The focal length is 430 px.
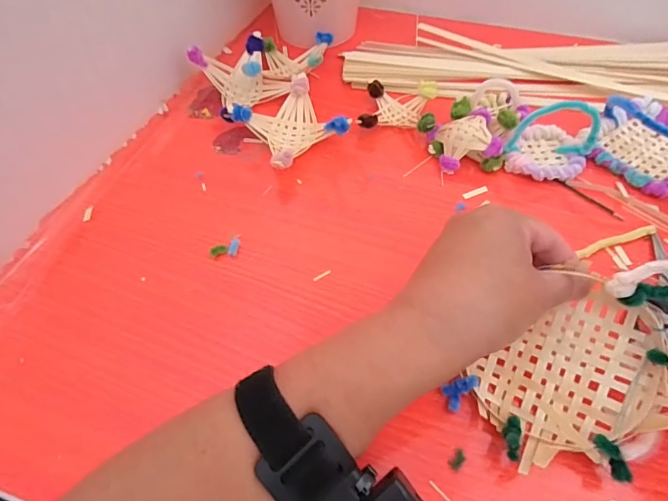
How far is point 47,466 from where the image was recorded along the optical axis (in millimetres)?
255

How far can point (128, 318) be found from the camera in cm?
31.0

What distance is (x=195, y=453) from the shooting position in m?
0.185

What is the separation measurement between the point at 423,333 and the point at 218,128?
12.47 inches

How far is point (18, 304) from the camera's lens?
0.321m

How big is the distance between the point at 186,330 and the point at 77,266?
11.6cm

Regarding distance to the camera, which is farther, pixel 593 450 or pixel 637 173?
pixel 637 173

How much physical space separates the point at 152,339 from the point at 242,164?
0.177 meters

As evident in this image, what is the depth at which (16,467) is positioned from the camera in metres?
0.255

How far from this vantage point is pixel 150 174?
393 millimetres

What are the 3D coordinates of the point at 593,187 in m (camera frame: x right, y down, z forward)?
(0.224, -0.054, 0.371)

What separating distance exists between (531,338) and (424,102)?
0.255 m

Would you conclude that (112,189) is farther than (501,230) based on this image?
Yes

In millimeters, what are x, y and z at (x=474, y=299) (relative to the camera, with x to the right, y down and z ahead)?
(67, 24, 205)

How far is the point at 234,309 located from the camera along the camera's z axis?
31.1 cm

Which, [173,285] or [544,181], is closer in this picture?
[173,285]

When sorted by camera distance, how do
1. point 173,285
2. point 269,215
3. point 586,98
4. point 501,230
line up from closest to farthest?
point 501,230
point 173,285
point 269,215
point 586,98

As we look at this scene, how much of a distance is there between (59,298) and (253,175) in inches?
7.13

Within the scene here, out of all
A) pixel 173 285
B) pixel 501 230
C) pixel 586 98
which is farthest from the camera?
pixel 586 98

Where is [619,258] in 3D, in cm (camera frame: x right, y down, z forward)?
(21.8, 0.6, 32.9)

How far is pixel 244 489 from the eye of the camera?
0.182 meters

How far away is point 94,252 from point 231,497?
0.809 feet

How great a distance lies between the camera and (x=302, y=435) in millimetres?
188
